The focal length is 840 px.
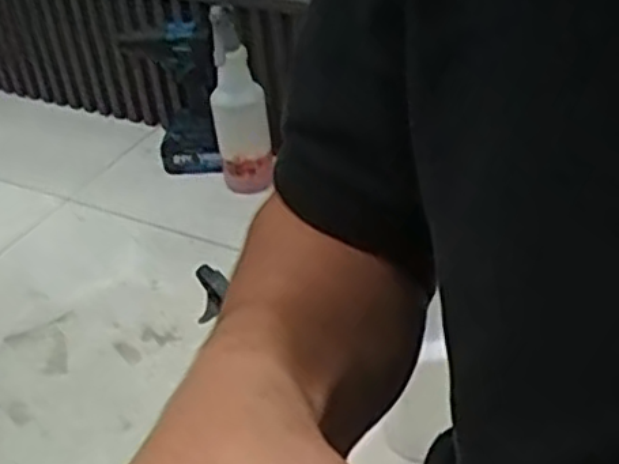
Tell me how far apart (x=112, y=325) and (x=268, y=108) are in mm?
420

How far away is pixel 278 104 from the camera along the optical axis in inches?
52.13

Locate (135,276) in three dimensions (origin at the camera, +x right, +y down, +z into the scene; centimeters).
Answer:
(-25.3, 6.5, 121.7)

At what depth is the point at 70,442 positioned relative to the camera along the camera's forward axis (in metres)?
0.983

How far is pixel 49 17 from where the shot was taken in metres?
1.472

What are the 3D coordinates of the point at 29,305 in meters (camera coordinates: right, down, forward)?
(-0.394, 0.103, 1.174)

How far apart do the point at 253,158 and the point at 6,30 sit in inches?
25.07

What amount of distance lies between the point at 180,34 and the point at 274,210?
93.6 cm

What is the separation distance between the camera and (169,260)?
1250mm

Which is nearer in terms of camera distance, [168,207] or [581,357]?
[581,357]

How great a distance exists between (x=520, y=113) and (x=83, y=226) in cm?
108.3

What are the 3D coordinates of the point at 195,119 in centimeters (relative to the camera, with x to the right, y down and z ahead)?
(-18.6, -18.3, 135.7)

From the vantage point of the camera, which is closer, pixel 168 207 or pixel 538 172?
pixel 538 172

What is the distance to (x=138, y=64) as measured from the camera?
1396mm

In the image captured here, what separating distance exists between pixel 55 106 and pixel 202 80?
0.413 meters

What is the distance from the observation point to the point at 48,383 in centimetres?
105.5

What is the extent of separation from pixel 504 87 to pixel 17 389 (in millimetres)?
831

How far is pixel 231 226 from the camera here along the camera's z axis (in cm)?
140.0

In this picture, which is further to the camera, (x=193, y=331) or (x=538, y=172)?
(x=193, y=331)

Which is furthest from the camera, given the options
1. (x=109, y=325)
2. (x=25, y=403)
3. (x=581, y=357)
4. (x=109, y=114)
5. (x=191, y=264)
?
(x=109, y=114)

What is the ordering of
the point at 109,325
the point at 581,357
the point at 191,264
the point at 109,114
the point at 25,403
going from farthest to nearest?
the point at 109,114 > the point at 191,264 > the point at 109,325 > the point at 25,403 > the point at 581,357

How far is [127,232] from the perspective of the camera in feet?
4.346

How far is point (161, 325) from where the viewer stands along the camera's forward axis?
112.8 cm
